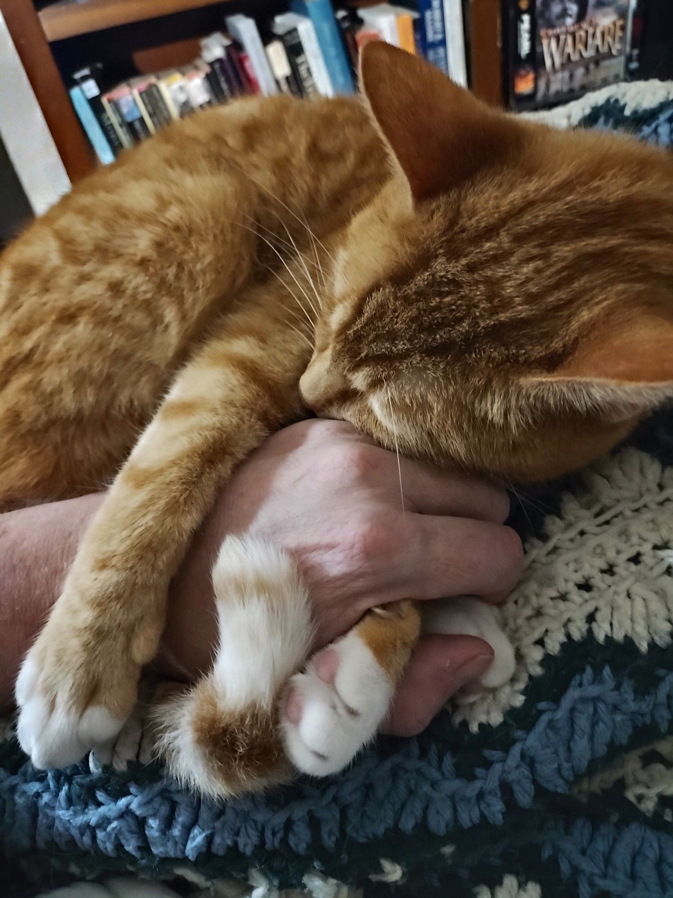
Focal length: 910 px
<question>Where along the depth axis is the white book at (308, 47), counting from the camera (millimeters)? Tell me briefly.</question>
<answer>The white book at (308, 47) sits 1627mm from the camera.</answer>
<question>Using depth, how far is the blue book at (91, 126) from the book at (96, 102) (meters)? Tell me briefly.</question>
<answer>distance from the blue book at (91, 126) to the book at (96, 102) is roughly 0.041m</answer>
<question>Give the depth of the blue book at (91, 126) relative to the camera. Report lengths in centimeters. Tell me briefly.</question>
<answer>From the lens, the blue book at (91, 126) is about 158.1cm away.</answer>
